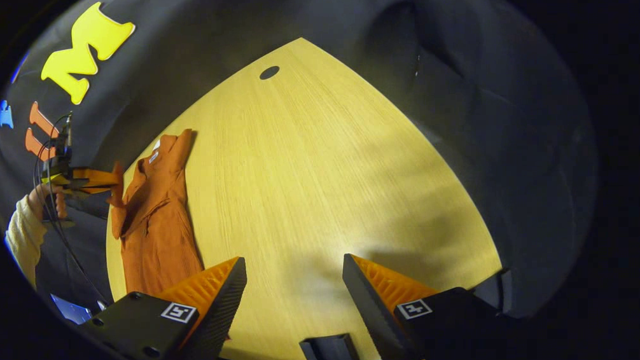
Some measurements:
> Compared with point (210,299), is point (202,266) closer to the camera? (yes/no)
No
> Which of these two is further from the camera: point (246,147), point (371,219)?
Point (246,147)
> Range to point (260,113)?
About 0.353 m
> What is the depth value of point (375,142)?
About 0.242 m
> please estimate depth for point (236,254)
About 0.243 m
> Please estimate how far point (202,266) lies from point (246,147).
About 0.237 m
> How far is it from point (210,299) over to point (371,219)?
About 0.171 m
